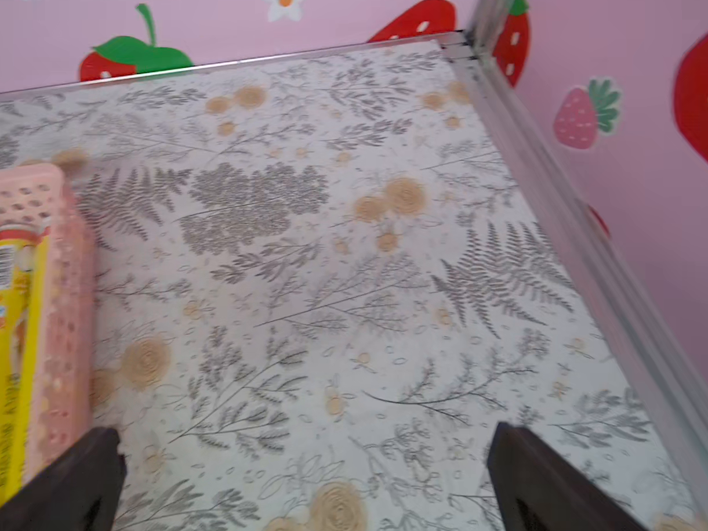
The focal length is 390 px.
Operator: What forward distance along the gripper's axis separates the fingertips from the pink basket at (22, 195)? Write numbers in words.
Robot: twenty-four centimetres
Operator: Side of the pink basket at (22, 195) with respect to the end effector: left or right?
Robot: left
